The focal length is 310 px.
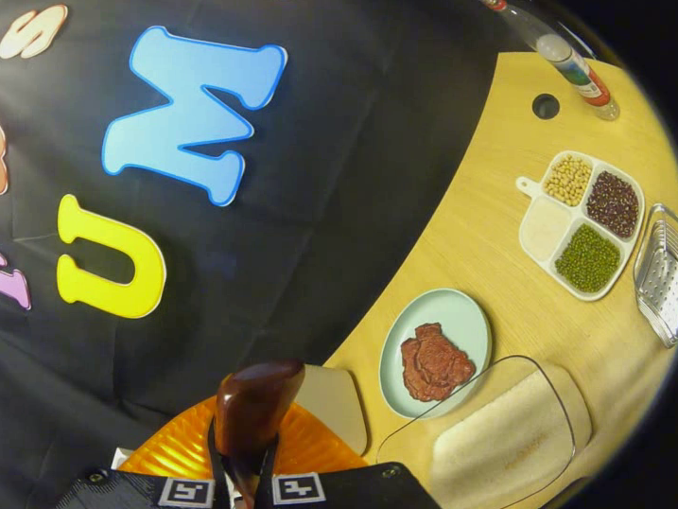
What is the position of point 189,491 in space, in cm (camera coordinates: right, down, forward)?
(-3.1, 7.0, 4.8)

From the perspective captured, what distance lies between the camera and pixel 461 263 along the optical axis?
449 millimetres

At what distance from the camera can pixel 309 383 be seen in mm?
448

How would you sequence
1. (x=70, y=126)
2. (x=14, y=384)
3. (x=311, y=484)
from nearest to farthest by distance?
(x=311, y=484)
(x=70, y=126)
(x=14, y=384)

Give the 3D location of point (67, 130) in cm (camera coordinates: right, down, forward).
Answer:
(-50.7, -30.5, 37.1)

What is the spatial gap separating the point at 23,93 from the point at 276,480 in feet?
2.791

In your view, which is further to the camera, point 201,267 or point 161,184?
point 201,267

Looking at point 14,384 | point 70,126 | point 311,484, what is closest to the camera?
point 311,484

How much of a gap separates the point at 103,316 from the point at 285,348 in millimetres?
461

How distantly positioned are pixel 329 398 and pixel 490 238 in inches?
14.52

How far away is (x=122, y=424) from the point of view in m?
0.617

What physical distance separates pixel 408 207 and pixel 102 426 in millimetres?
1114

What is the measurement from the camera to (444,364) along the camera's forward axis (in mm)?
374

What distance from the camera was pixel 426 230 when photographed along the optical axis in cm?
56.6

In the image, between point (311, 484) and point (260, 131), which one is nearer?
point (311, 484)

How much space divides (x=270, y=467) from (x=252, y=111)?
0.518 meters

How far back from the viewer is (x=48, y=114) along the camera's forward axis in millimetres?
341

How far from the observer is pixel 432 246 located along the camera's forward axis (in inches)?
20.98

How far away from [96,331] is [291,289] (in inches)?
20.86

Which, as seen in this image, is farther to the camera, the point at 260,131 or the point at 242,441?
the point at 260,131

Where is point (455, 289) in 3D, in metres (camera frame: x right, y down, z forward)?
(0.170, 0.053, 0.408)

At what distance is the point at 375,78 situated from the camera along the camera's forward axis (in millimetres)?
431

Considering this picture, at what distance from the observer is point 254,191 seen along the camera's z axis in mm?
505
